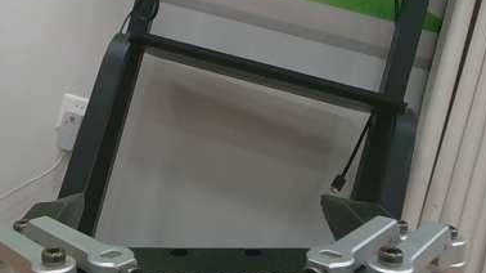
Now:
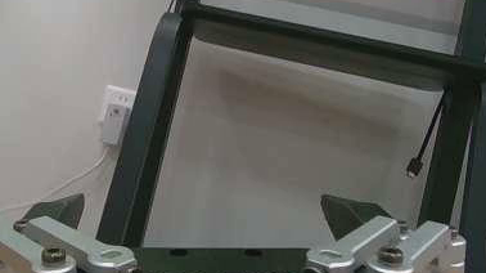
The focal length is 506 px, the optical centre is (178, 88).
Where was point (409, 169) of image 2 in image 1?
[333, 185]
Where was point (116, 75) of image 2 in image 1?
[73, 84]
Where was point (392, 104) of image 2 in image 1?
[328, 121]
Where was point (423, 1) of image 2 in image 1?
[360, 27]
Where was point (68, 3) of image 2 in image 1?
[30, 13]
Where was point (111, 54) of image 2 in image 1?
[69, 64]
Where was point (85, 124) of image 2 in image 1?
[43, 129]
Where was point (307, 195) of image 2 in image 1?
[247, 201]
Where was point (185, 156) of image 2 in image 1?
[136, 162]
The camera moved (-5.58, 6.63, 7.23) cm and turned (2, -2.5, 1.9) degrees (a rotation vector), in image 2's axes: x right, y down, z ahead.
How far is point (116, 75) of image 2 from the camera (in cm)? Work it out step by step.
Same point in image 1: (73, 84)
Lens distortion: small
Corrected for the turn = (73, 84) rotated by (-2, 2.5, -1.9) degrees = (96, 105)
Parallax in y = 105 - 75 = 30 px
Pixels from centre = 105 - 88 = 17 px
Depth = (focal length × move down - pixels from centre × move ahead) / parallax = (506 × 6.63 - 17 × 7.23) / 30 = (3354.78 - 122.91) / 30 = 3231.87 / 30 = 107.7 cm
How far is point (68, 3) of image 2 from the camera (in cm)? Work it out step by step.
Same point in image 1: (30, 13)
Lens distortion: small
Corrected for the turn = (30, 13) rotated by (-2, 2.5, -1.9) degrees = (52, 36)
Parallax in y = 36 - 3 = 33 px
Pixels from centre = 36 - 88 = -52 px
Depth = (focal length × move down - pixels from centre × move ahead) / parallax = (506 × 6.63 - (-52) × 7.23) / 33 = (3354.78 - (-375.96)) / 33 = 3730.74 / 33 = 113.1 cm
